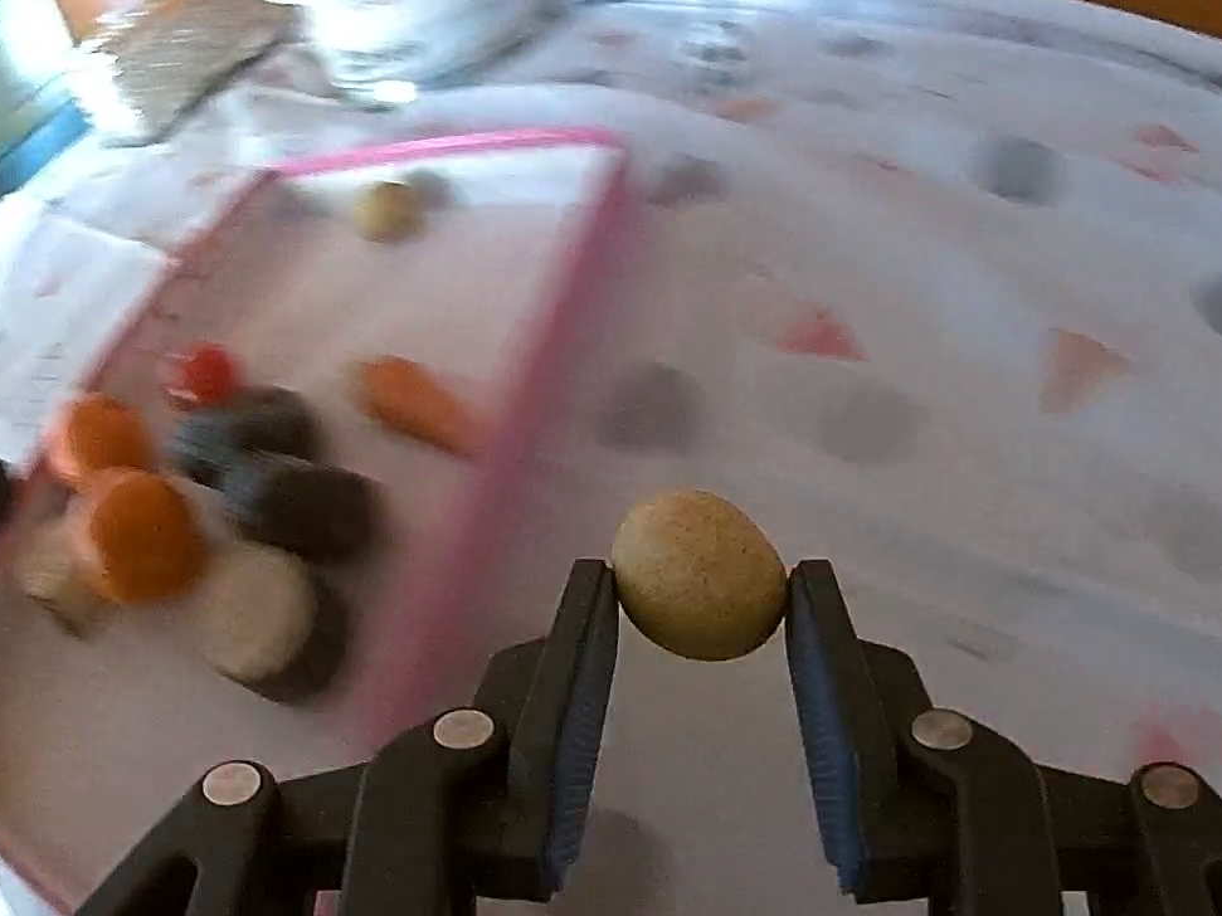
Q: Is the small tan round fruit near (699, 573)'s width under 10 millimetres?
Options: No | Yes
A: No
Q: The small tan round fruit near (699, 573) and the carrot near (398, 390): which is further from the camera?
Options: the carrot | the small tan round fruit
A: the carrot
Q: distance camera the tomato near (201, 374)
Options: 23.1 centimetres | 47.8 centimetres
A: 23.1 centimetres
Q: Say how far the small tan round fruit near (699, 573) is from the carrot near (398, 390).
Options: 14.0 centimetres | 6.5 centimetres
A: 14.0 centimetres
